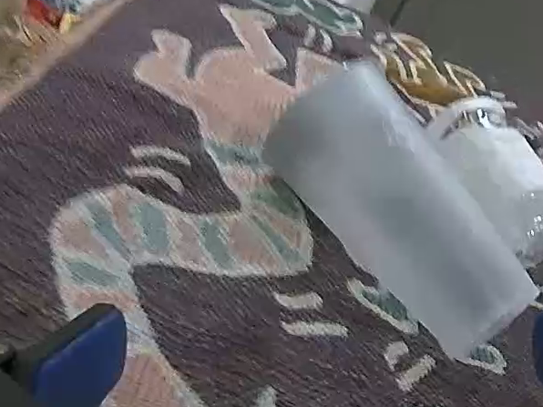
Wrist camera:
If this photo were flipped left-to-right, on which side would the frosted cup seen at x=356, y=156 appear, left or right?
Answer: Left.
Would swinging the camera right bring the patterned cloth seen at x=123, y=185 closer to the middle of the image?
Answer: No.
